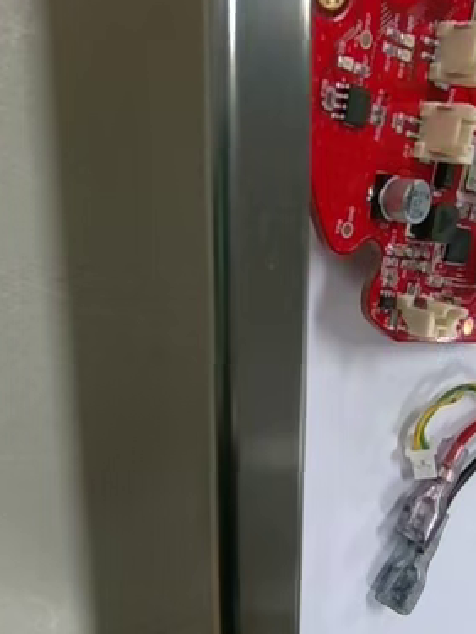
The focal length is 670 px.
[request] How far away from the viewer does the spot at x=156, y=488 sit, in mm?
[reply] 114 mm
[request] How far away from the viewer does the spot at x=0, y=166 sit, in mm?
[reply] 92 mm
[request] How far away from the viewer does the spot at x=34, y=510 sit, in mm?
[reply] 104 mm
